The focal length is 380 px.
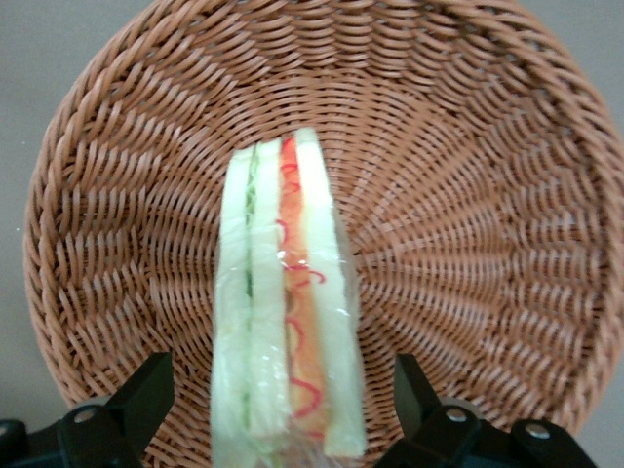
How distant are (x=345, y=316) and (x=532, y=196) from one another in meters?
0.134

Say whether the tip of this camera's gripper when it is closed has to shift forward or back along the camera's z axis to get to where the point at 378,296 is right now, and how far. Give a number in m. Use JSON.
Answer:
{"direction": "forward", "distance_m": 0.057}

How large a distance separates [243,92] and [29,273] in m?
0.142

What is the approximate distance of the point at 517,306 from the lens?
0.218 meters

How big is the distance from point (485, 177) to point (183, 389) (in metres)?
0.216

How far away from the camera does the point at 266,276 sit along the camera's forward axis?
14.5cm

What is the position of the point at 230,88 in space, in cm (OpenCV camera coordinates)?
(-4.6, -8.3, 20.6)

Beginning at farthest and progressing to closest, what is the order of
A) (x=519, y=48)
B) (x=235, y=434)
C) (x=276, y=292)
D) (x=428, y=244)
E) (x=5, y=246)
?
(x=5, y=246) > (x=428, y=244) > (x=519, y=48) > (x=276, y=292) > (x=235, y=434)

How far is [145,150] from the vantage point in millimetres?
204

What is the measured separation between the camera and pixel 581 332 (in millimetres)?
186

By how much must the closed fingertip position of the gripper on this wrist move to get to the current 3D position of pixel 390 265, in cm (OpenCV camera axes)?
(5.6, -3.7, 5.3)

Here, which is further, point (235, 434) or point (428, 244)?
point (428, 244)

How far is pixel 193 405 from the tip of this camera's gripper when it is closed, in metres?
0.101

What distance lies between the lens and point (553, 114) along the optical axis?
17.1 cm

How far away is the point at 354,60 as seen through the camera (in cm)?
20.2

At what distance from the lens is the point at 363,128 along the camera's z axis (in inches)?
8.25

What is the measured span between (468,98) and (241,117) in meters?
0.122

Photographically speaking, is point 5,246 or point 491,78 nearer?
point 491,78

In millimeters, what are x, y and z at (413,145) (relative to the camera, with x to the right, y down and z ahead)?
(55, -52, 210)

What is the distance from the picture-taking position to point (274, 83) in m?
0.208

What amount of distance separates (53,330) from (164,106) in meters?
0.125

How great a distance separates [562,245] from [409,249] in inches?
3.04

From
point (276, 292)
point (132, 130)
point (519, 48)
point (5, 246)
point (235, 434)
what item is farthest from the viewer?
point (5, 246)

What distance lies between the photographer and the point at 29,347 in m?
0.244

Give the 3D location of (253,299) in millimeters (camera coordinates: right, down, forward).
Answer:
(-22, 22, 140)

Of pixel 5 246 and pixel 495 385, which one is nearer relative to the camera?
pixel 495 385

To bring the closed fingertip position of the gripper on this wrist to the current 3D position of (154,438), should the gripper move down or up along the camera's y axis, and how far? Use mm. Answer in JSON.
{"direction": "down", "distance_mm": 56}
